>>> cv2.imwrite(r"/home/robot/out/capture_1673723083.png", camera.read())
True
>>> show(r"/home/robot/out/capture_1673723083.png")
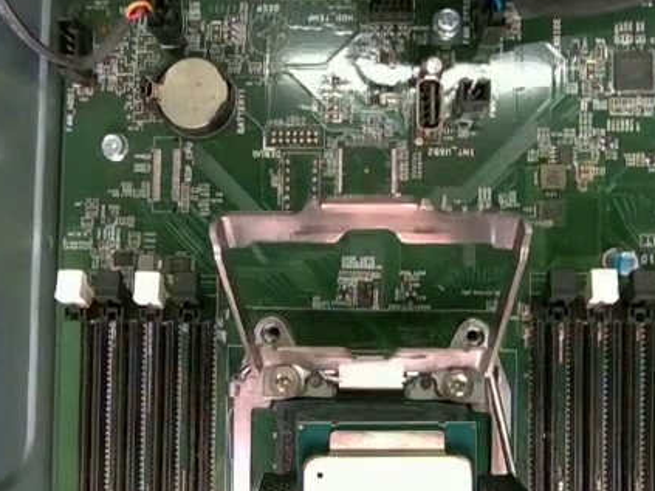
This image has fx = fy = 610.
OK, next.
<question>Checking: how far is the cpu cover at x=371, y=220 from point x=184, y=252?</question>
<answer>Approx. 5.3cm.</answer>
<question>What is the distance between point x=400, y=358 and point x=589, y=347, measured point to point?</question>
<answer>Approx. 5.1cm.</answer>
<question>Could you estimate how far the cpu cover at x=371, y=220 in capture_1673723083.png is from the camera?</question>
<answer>Approx. 17.0cm.</answer>
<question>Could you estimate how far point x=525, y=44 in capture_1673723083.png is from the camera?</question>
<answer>Approx. 17.0cm.</answer>
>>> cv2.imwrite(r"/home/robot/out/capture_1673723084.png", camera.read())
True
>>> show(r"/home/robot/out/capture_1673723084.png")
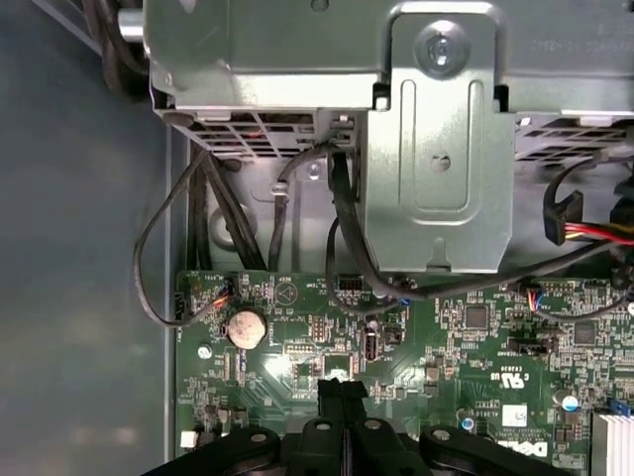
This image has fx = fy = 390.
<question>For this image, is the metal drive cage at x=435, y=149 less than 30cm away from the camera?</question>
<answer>Yes.</answer>
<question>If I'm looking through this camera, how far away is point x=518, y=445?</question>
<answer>Approx. 21.0cm.</answer>
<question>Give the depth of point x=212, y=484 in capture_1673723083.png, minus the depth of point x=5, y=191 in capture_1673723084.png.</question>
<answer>6.7cm.</answer>
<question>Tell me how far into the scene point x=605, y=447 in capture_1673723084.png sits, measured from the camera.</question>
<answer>Approx. 20.0cm.</answer>
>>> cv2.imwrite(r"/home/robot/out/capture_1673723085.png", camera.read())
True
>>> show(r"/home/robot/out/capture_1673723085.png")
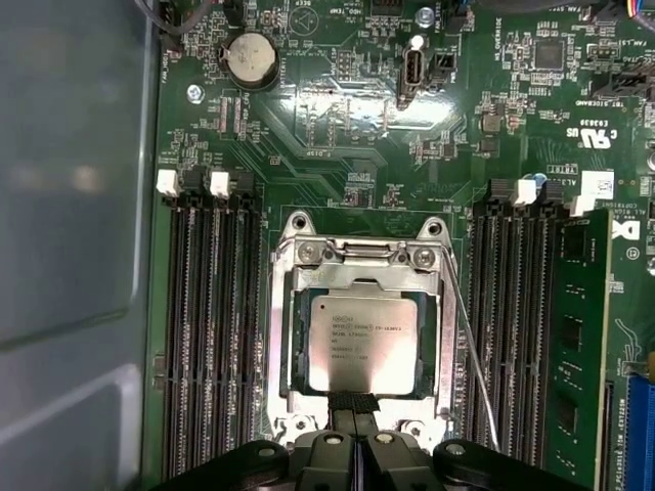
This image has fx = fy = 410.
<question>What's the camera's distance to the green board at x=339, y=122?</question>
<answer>Approx. 16.8cm.</answer>
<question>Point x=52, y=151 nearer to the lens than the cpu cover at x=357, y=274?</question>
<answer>Yes.</answer>
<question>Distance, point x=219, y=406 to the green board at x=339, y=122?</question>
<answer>Approx. 12.9cm.</answer>
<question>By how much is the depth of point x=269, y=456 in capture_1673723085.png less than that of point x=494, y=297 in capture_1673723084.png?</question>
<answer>11.1cm.</answer>
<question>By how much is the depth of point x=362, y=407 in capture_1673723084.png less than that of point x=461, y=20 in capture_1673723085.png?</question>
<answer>3.2cm.</answer>
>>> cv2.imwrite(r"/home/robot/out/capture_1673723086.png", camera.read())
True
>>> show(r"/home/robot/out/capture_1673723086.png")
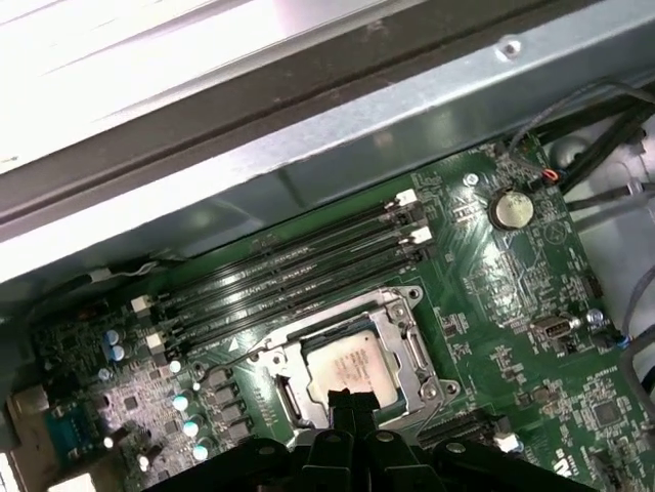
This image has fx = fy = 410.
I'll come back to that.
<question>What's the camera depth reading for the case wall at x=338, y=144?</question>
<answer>Approx. 7.6cm.</answer>
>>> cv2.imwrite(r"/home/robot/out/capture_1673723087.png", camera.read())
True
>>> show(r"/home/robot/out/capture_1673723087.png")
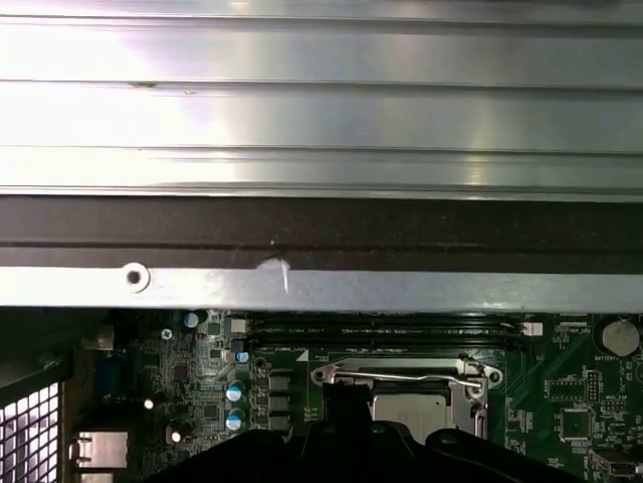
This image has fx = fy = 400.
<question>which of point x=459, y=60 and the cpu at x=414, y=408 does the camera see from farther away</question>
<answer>Point x=459, y=60.</answer>
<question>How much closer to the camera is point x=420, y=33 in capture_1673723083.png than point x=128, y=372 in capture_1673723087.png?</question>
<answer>3.7cm.</answer>
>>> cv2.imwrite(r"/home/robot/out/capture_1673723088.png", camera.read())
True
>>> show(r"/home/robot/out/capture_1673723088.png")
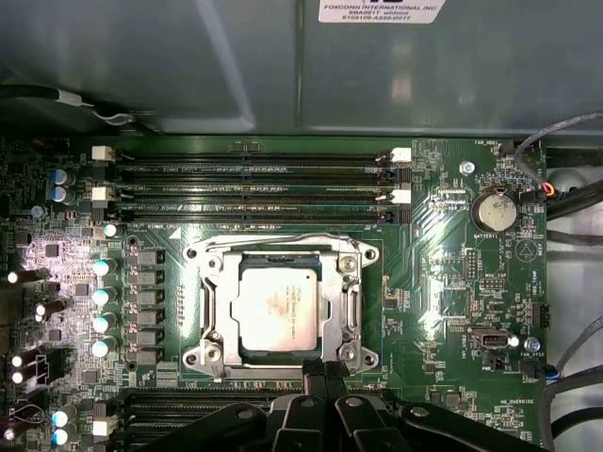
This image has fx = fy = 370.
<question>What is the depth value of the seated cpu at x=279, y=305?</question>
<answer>Approx. 18.9cm.</answer>
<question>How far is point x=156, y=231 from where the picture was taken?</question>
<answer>Approx. 19.7cm.</answer>
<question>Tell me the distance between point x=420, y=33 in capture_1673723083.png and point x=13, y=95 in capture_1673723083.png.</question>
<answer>Approx. 11.1cm.</answer>
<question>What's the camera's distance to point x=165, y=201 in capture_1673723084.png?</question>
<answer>Approx. 18.5cm.</answer>
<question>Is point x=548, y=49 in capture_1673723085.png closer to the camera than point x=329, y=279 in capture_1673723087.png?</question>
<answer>No.</answer>
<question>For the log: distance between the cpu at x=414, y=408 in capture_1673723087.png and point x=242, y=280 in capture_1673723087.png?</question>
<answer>Approx. 17.1cm.</answer>
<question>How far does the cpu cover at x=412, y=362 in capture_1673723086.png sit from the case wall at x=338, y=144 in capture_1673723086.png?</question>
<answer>Approx. 16.6cm.</answer>
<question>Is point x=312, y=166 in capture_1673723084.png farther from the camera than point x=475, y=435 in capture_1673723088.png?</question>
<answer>Yes.</answer>
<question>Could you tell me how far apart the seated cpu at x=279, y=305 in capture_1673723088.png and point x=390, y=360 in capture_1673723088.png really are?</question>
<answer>Approx. 6.7cm.</answer>
